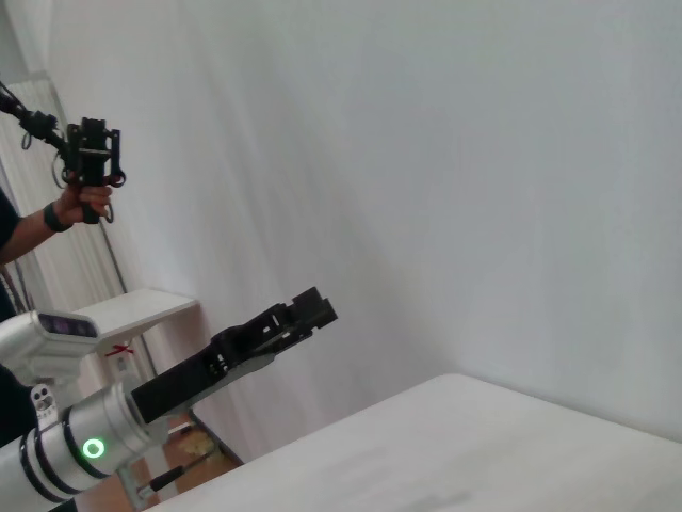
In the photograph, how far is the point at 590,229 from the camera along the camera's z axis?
622 millimetres

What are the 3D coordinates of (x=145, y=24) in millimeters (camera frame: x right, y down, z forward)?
(-465, -536, 1494)

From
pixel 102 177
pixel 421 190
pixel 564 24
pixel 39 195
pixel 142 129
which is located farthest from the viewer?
pixel 39 195

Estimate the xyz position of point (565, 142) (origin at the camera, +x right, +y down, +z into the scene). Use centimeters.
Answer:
(20.5, -10.9, 61.4)

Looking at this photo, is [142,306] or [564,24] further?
[142,306]

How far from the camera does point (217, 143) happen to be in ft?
4.42

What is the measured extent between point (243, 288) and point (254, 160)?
381 millimetres

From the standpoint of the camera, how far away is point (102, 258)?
2.82 m

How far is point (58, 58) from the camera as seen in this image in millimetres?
2384

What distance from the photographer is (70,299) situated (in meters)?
2.85

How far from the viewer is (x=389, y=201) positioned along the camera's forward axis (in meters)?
0.89

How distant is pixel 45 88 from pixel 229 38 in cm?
215.0

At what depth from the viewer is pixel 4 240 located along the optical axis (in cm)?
120.8

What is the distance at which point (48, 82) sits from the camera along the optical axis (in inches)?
114.83

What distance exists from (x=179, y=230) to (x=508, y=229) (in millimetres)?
1244

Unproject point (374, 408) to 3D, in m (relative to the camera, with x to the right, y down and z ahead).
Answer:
(0.035, 0.199, 0.853)

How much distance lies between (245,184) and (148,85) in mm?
523

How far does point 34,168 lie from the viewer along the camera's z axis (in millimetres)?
2747

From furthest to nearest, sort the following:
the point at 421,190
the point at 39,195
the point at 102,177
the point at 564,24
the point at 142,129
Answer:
the point at 39,195 → the point at 142,129 → the point at 102,177 → the point at 421,190 → the point at 564,24

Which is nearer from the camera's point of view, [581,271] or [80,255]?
[581,271]

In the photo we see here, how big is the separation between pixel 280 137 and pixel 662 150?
2.239ft

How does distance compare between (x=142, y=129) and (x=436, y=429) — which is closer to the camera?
(x=436, y=429)

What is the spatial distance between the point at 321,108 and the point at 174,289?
1233mm
